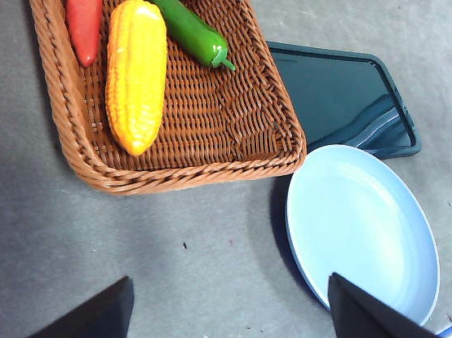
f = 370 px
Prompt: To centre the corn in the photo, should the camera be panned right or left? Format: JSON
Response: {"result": "left"}

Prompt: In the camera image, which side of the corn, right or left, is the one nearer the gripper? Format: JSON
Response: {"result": "right"}

